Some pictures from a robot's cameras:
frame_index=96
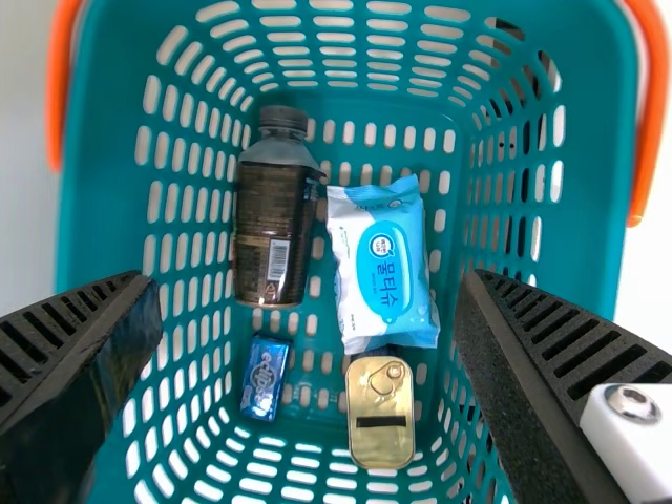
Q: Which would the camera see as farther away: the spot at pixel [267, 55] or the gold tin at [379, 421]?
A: gold tin at [379, 421]
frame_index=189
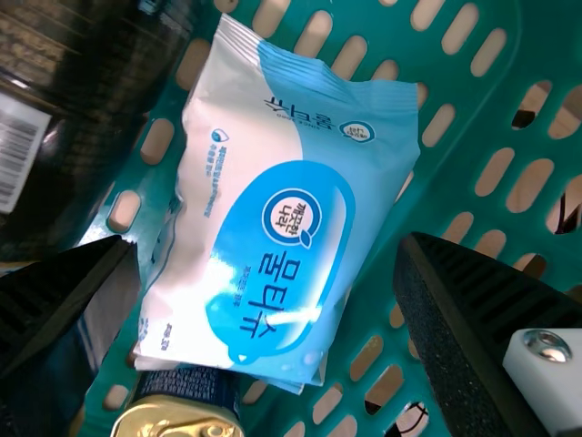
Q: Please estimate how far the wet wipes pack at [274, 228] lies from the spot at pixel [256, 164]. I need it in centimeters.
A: 2.3
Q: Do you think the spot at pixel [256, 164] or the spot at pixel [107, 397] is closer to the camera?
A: spot at pixel [256, 164]
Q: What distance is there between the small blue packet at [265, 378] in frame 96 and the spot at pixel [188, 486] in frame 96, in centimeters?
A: 10.6
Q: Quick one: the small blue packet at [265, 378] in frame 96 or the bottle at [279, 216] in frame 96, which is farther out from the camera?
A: small blue packet
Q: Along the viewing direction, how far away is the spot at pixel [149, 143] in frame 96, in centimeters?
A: 24.4
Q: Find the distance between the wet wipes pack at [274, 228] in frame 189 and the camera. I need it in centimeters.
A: 12.1
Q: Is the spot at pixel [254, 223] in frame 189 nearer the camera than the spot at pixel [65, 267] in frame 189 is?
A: Nope.
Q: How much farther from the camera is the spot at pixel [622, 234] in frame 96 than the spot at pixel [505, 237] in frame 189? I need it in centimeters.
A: 4.2
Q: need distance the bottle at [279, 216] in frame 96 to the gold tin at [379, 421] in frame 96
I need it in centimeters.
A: 19.4
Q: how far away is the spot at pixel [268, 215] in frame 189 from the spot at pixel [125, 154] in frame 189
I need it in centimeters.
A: 5.8
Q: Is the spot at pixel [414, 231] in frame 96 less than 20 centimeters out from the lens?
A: Nope.
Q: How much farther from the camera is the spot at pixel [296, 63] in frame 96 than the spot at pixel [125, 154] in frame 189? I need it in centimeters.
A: 18.8
